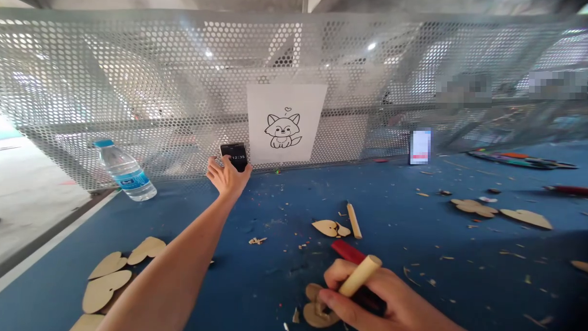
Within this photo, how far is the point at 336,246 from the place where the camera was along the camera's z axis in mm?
285

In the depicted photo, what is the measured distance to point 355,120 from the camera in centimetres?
55.0

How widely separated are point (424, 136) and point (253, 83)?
678 mm

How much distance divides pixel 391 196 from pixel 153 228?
59.6cm

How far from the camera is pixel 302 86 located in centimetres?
41.0

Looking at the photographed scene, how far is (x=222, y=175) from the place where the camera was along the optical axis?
0.37 m

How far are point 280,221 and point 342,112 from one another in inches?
17.42

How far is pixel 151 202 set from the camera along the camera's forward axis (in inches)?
13.96

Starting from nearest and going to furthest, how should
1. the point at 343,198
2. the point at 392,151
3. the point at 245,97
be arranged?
the point at 245,97, the point at 343,198, the point at 392,151

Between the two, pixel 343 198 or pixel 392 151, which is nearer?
pixel 343 198

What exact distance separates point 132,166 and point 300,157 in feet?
1.61

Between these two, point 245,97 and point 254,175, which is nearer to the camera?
point 245,97

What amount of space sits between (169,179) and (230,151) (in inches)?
10.55

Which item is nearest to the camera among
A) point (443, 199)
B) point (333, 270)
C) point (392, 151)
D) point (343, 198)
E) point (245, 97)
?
point (333, 270)

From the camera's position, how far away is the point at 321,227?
1.107ft

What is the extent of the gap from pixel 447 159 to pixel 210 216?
92.4 centimetres

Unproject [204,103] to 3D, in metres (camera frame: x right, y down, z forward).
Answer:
(-0.268, -0.250, 0.416)

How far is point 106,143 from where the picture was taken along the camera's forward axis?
0.867ft

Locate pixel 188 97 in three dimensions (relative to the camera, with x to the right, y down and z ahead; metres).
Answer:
(-0.322, -0.279, 0.414)

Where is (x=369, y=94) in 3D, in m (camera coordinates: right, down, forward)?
(0.204, -0.267, 0.502)

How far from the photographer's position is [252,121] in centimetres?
41.5

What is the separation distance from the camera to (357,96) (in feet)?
1.61

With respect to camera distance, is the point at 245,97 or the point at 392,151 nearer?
the point at 245,97
